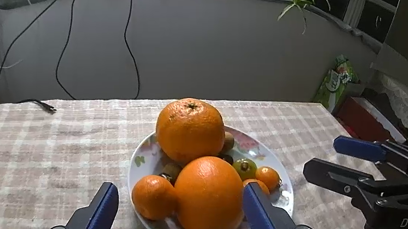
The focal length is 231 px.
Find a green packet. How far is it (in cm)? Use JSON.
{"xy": [337, 82], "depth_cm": 76.2}
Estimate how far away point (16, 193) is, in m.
0.20
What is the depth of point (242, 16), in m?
0.58
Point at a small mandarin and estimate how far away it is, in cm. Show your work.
Pixel: (153, 197)
Edge pixels: (132, 201), (175, 194)
Span in pixels = √((175 - 132)² + (201 - 194)²) = 44 px
Physical span ≈ 3.5 cm
Depth = focal length × physical span / span in pixels = 231 × 3.5 / 44 = 18.4 cm
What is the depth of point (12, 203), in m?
0.19
